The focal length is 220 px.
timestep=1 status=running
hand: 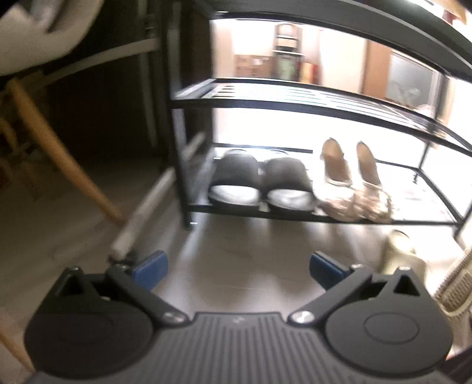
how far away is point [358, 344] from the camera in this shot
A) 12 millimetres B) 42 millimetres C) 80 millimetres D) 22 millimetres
B)
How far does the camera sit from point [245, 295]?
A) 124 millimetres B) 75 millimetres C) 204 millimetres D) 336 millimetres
D)
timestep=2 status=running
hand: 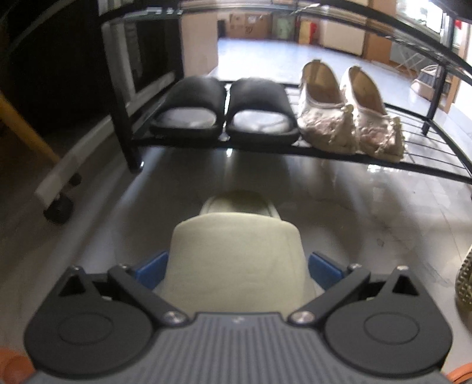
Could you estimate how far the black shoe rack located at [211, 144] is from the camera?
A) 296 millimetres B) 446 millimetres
A)
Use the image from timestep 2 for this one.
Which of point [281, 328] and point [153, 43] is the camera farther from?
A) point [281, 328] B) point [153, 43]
B)
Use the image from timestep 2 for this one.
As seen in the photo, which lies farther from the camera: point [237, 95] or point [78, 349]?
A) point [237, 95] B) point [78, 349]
A)
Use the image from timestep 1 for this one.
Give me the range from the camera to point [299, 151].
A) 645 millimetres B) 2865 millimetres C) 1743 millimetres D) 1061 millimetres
A)
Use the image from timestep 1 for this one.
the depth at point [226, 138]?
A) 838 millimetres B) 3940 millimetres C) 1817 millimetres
A)
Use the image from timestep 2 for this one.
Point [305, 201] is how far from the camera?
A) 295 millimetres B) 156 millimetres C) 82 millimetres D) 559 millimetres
A)
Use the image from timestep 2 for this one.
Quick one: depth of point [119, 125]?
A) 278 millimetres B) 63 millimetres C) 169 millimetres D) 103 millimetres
A)
